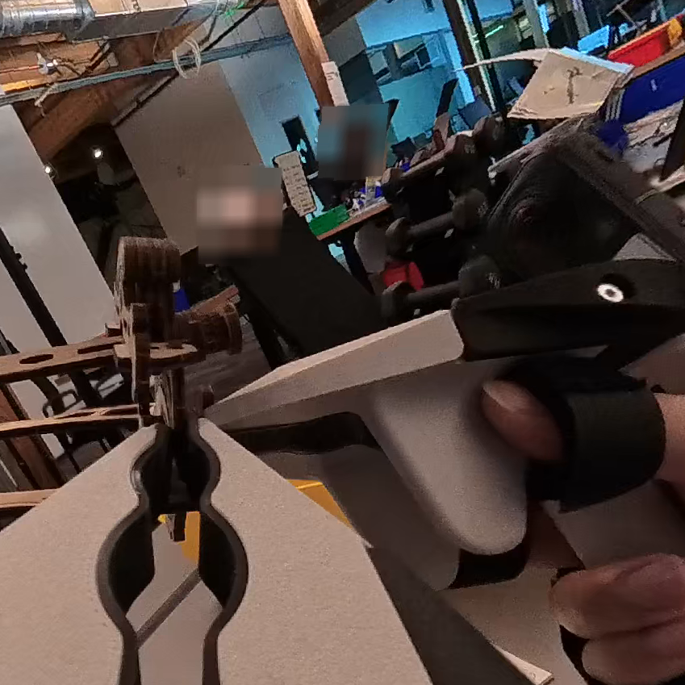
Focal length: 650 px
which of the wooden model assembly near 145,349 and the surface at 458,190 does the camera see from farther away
The surface at 458,190
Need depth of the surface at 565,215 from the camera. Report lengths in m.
Roughly 0.262m
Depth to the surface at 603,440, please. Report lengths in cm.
Roughly 16.0cm
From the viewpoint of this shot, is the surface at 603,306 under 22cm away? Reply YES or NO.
YES
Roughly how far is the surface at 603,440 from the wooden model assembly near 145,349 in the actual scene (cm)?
Roughly 10.2cm
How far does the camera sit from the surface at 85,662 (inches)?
Roughly 2.6in
